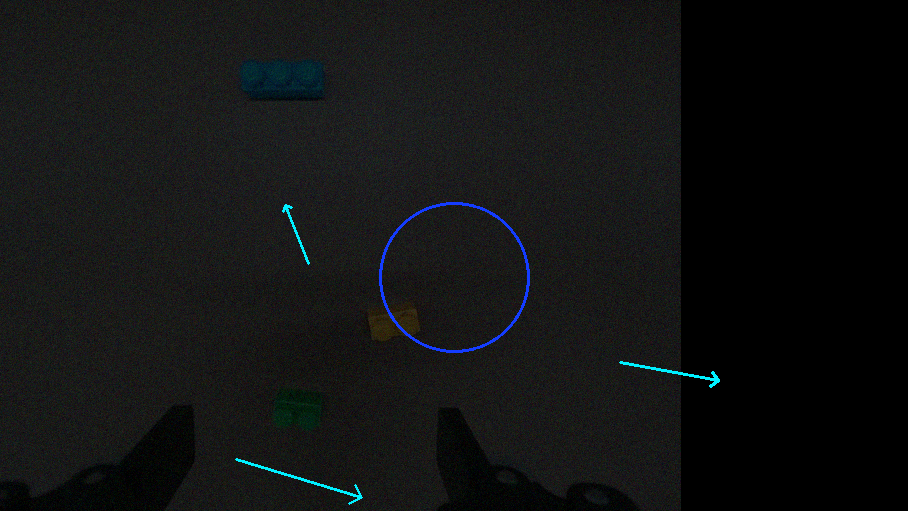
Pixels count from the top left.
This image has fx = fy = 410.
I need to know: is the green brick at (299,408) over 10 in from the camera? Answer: Yes
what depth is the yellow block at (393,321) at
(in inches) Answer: 20.0 in
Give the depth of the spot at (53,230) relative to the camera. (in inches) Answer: 21.2 in
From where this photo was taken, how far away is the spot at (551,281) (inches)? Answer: 21.6 in
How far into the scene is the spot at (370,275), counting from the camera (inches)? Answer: 21.5 in
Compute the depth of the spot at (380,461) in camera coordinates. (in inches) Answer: 23.2 in
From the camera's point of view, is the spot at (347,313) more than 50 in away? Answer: No
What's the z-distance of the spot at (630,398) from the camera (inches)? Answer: 22.6 in
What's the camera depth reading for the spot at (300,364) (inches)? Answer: 22.3 in
